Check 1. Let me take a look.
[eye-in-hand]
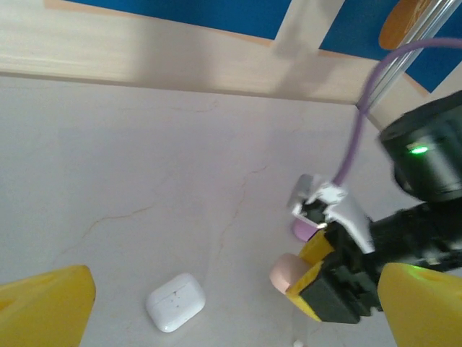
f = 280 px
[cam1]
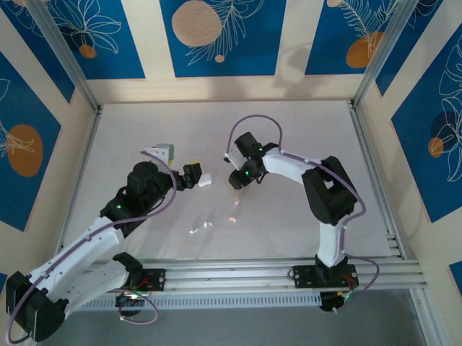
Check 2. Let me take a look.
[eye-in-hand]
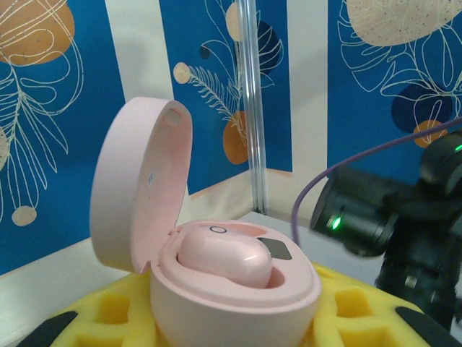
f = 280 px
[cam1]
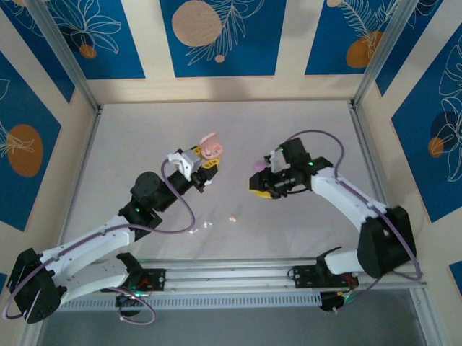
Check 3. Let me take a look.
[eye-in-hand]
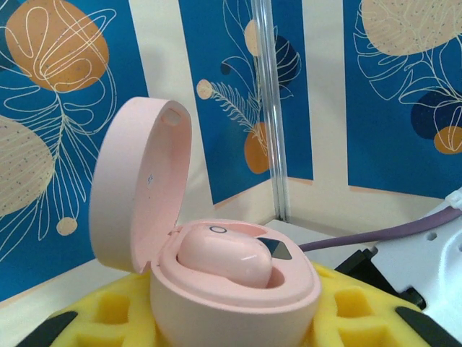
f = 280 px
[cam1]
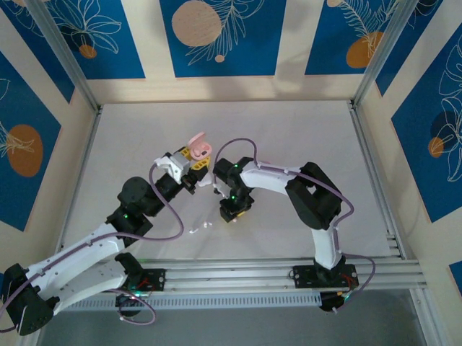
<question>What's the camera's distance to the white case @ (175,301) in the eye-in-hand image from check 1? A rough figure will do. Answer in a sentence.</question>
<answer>The camera sees the white case @ (175,301) in the eye-in-hand image from check 1 at a depth of 291 millimetres.</answer>
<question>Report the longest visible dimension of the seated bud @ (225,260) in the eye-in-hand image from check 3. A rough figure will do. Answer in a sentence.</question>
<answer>In real life, the seated bud @ (225,260) in the eye-in-hand image from check 3 is about 20 millimetres long.</answer>
